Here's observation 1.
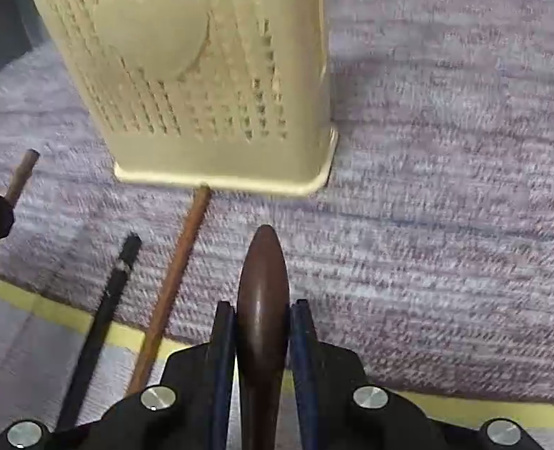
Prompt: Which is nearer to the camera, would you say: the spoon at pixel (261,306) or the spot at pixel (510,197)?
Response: spoon at pixel (261,306)

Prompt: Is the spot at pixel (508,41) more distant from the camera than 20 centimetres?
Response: Yes

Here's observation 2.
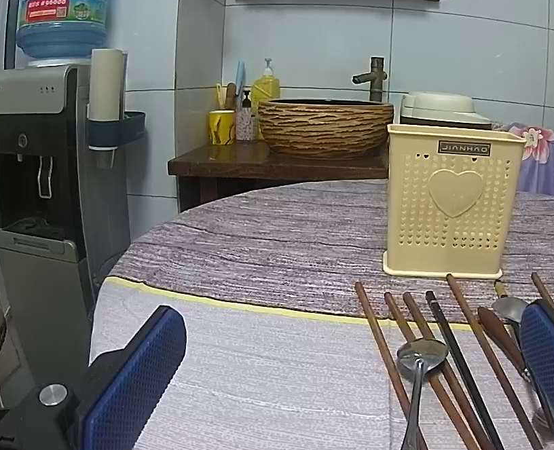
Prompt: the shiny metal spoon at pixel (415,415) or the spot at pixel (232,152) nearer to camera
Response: shiny metal spoon at pixel (415,415)

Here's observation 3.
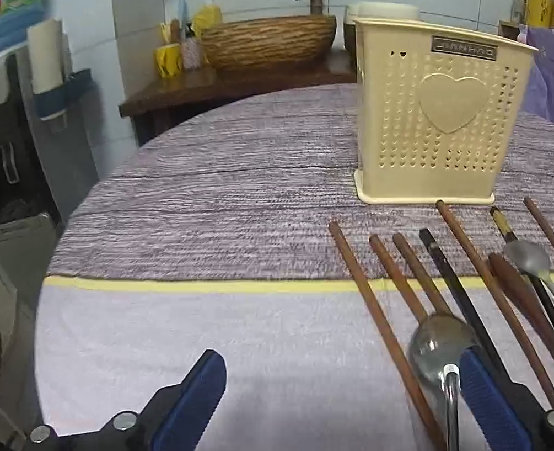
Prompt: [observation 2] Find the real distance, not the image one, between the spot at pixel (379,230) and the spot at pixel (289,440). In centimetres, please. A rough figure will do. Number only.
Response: 38

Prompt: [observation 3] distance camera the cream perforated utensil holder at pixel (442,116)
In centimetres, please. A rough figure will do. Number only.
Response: 23

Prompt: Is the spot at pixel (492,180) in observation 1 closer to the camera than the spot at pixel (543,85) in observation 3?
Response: Yes

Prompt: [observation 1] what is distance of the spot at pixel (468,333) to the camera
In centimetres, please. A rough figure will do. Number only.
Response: 16

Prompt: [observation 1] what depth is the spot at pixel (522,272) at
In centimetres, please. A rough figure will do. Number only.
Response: 18

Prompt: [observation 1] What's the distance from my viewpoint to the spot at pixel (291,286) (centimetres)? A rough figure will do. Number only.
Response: 19

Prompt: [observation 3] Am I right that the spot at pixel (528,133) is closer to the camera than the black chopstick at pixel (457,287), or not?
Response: No

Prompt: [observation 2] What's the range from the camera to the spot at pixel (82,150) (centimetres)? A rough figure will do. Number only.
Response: 92

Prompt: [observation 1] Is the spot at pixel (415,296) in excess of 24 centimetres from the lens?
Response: No

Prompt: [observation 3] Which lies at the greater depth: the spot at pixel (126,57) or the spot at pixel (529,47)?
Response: spot at pixel (126,57)

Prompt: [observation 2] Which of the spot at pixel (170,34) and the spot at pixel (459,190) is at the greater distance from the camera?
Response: spot at pixel (170,34)

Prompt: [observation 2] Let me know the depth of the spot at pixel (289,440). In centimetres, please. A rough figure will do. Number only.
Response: 23

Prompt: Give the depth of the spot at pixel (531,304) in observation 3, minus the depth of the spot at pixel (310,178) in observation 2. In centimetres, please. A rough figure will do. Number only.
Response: -84

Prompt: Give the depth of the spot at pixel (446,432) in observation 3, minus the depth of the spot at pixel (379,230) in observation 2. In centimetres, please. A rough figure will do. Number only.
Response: -44

